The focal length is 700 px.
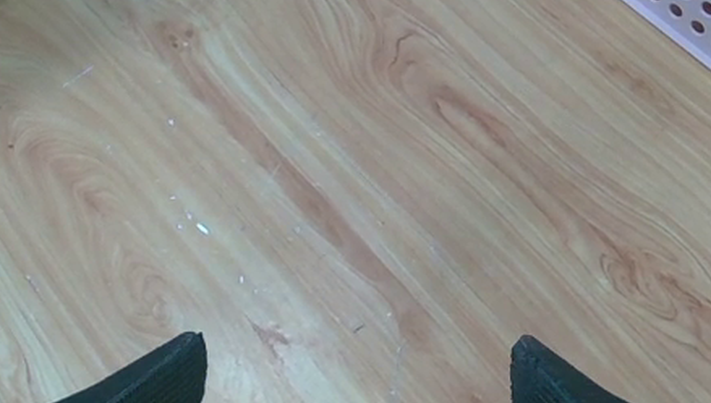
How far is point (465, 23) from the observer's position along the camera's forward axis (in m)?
0.407

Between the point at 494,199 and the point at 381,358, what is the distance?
0.337ft

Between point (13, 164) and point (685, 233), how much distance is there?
1.250ft

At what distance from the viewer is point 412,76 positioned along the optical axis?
1.316ft

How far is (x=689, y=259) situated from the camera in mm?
342

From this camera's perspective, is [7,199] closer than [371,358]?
No

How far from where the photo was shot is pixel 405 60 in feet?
1.329

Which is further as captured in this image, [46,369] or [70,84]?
[70,84]

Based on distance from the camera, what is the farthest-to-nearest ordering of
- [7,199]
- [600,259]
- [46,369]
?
[7,199] → [46,369] → [600,259]

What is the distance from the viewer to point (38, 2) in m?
0.461

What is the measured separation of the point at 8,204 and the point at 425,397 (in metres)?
0.267

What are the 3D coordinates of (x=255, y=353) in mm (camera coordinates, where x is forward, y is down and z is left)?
(362, 80, 52)

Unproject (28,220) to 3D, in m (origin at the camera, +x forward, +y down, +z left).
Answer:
(0.410, 0.012, 0.189)

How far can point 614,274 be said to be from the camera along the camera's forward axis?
1.135 ft

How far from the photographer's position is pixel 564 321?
34.2 cm

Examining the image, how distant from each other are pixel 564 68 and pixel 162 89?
0.233 meters

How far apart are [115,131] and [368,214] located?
16.1cm

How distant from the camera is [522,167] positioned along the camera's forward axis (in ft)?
1.222

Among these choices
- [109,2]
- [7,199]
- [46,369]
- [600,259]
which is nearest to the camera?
[600,259]

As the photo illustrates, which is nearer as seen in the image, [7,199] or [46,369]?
[46,369]

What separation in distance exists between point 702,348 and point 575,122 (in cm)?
13.4

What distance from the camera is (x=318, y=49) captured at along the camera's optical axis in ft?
1.367

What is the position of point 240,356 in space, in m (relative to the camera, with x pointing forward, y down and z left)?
(0.363, 0.082, 0.060)
